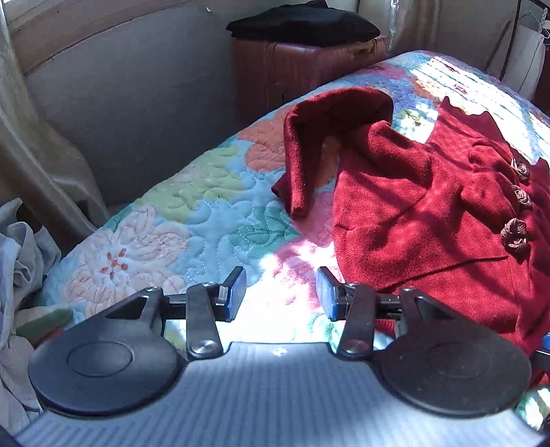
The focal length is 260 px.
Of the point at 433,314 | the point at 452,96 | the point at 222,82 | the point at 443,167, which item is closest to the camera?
the point at 433,314

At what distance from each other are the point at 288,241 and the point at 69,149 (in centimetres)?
45.0

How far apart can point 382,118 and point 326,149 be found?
0.321 ft

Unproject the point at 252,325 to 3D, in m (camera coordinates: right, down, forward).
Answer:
(-0.020, 0.091, 0.194)

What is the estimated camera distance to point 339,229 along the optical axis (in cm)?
23.9

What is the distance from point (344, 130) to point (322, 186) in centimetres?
10.2

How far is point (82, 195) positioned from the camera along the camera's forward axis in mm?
329

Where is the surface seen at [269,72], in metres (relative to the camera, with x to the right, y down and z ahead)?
(-0.020, -0.321, 0.526)

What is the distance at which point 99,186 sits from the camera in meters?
0.53

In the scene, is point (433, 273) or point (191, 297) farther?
point (433, 273)

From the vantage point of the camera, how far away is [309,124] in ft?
0.99

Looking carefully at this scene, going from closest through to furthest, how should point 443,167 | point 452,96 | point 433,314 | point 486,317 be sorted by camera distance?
point 433,314 → point 486,317 → point 443,167 → point 452,96

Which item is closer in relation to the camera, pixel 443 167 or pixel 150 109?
pixel 443 167

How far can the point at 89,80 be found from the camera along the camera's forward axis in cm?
37.9

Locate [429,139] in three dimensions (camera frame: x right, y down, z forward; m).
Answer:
(0.237, -0.116, 0.342)

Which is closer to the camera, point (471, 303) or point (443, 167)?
point (471, 303)

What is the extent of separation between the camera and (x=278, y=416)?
39mm

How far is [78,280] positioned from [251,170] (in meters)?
0.23

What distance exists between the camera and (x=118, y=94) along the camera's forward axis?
0.45 metres

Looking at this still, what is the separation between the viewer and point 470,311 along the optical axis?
0.17 meters

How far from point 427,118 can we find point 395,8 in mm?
684

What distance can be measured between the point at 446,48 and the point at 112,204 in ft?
5.26

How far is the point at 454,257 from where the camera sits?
22.2cm
